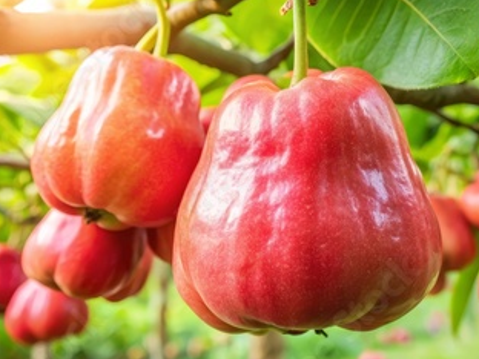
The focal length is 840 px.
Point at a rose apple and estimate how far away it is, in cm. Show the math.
Position in the image: (306, 212)
Opposite edges: (232, 329), (383, 89)
Apparent span = √((383 − 232)² + (329 − 89)²) = 284 px
Physical span ≈ 6.2 cm
Distance = focal length × physical span ÷ apparent span = 840 × 6.2 ÷ 284 = 18.3 cm
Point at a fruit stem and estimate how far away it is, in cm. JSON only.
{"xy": [161, 5], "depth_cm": 23.8}
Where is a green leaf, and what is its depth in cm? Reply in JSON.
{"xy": [398, 0], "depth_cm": 22.6}
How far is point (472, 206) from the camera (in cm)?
39.7
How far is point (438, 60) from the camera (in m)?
0.213
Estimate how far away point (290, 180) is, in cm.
18.4
